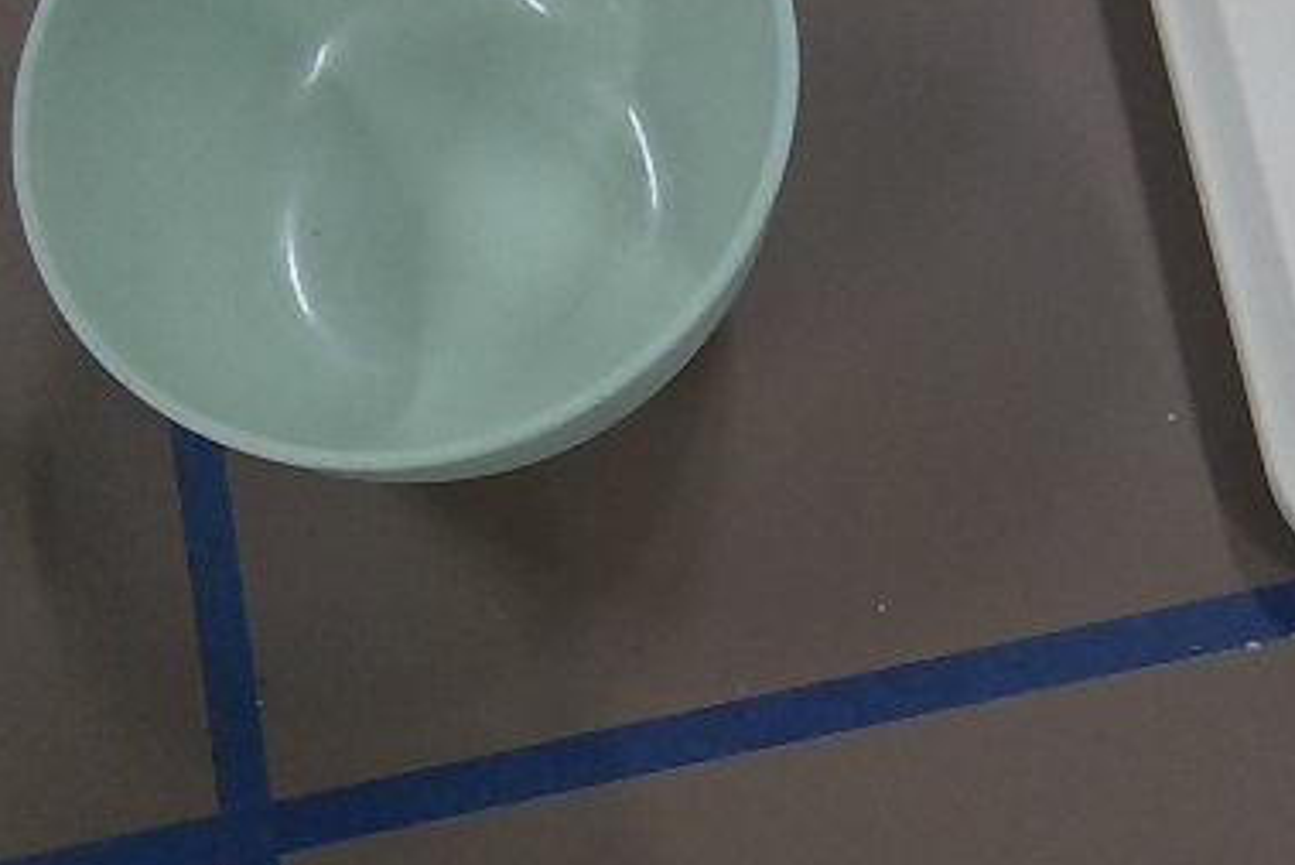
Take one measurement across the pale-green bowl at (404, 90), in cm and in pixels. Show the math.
Physical size ≈ 13.2 cm
Opposite edges: (15, 138), (787, 138)
Size in pixels = 787 − 15 = 772 px
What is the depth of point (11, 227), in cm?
33.1
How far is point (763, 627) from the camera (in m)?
0.30
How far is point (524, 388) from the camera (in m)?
0.30
